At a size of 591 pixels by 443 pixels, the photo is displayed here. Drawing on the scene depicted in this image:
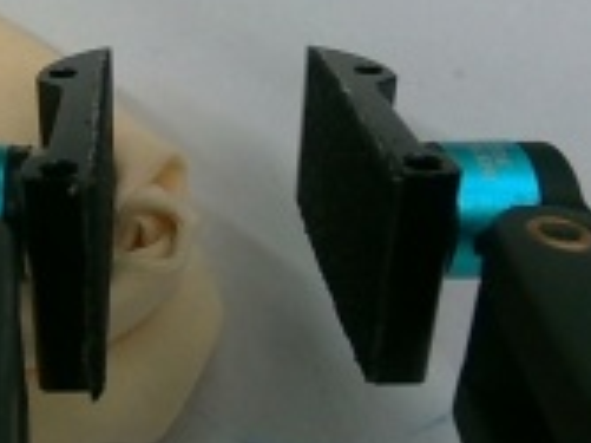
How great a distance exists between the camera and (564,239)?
0.081 meters

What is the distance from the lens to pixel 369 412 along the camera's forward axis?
0.112 m

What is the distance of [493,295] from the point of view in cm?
7.9

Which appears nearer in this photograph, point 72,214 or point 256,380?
point 72,214

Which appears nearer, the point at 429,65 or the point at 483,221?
the point at 483,221

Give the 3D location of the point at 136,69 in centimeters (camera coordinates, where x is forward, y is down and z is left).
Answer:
(13.2, -2.7, 2.8)

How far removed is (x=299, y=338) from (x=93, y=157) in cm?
4.8

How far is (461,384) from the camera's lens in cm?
8.5

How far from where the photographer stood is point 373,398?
113 millimetres

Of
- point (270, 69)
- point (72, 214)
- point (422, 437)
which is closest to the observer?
point (72, 214)

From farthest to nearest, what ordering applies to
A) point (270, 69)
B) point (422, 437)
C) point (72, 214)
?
point (270, 69), point (422, 437), point (72, 214)

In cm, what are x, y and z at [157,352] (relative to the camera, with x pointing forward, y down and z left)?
(10.7, 1.8, 1.9)

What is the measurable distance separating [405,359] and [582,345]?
0.026 m

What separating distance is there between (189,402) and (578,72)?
0.260ft

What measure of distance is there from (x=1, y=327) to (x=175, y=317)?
0.048m

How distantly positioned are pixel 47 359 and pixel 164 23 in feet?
0.244

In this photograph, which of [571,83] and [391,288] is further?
[571,83]

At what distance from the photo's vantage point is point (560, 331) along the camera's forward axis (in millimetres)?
68

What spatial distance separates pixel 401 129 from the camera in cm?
8.8

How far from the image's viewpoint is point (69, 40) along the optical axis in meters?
0.133

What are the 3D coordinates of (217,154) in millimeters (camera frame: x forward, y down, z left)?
(125, -11, 13)

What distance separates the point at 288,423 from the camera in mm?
112
